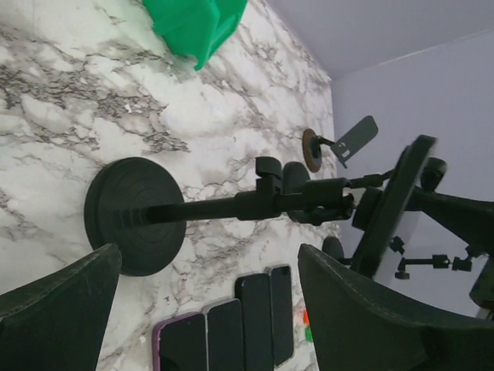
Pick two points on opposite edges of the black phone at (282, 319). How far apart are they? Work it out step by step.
True size ≈ 14.8 cm
Endpoints: (279, 266), (285, 361)
Size in pixels = √((285 - 279)² + (361 - 266)²) = 95 px
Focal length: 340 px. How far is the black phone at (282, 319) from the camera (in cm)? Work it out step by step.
Depth = focal length · true size / size in pixels = 340 · 14.8 / 95 = 53.0 cm
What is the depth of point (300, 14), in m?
0.660
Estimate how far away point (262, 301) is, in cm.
47.4
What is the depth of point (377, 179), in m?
0.540
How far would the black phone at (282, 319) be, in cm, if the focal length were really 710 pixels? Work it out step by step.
Depth = focal length · true size / size in pixels = 710 · 14.8 / 95 = 110.6 cm
